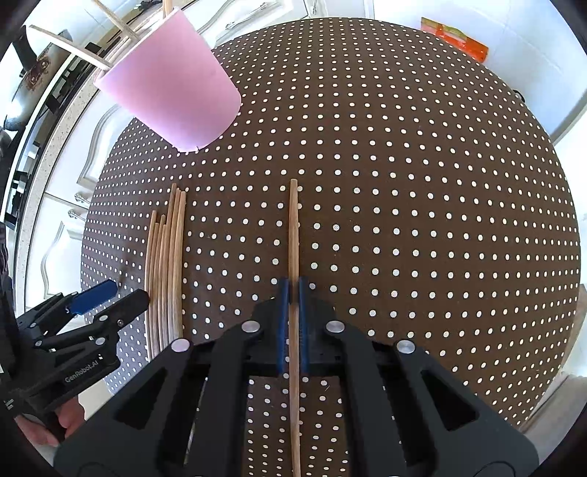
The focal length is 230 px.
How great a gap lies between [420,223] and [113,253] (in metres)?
0.28

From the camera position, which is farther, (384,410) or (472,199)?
(472,199)

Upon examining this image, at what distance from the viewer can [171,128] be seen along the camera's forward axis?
0.15 meters

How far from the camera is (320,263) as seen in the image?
5.30 inches

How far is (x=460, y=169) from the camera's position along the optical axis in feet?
0.41

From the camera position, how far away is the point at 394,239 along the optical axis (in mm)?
127

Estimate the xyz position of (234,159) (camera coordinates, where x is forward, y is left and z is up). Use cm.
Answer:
(16.8, 4.7, 5.3)

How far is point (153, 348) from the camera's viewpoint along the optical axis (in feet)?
0.47

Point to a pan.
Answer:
(29, 73)

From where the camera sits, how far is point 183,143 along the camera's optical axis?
6.70 inches

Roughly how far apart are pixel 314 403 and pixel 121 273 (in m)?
0.21

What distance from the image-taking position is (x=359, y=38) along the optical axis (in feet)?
0.57

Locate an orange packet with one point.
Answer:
[455, 39]

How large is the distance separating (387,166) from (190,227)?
0.493ft

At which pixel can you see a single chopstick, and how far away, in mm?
(294, 235), 138 mm

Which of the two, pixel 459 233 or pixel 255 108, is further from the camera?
pixel 255 108

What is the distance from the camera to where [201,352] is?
0.07m

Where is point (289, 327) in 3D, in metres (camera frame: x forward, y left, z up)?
(0.126, 0.003, -0.059)

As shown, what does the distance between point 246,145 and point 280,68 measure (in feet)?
0.32

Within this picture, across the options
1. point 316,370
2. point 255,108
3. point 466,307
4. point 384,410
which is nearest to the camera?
point 384,410
